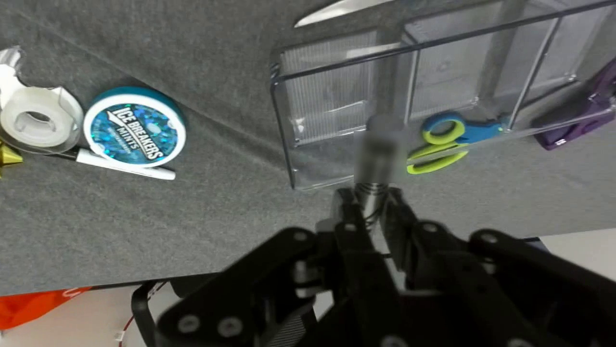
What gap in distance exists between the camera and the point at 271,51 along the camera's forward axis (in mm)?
287

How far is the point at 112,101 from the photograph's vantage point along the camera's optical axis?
0.272 m

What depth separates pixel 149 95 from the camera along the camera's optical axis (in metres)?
0.280

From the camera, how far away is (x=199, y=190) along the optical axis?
390 mm

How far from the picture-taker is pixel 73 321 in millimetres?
1499

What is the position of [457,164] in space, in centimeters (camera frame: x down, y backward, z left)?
(-1.4, -45.6, -19.3)

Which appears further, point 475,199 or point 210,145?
point 475,199

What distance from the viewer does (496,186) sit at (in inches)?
20.29

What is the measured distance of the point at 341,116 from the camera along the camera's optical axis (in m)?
0.348

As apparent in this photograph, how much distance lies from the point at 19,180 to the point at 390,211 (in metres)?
0.351

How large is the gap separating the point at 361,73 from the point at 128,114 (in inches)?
7.83

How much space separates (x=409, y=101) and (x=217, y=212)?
0.251 meters

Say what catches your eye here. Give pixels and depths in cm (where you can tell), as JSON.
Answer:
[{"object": "marker", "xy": [378, 156], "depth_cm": 15.2}, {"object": "clear container", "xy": [327, 96]}]

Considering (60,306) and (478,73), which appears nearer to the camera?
(478,73)

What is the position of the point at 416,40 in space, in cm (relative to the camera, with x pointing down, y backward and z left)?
(-11.6, -30.4, -9.3)

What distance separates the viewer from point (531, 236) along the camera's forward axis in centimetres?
68.7

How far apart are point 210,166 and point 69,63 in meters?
0.150

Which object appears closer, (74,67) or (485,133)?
(74,67)
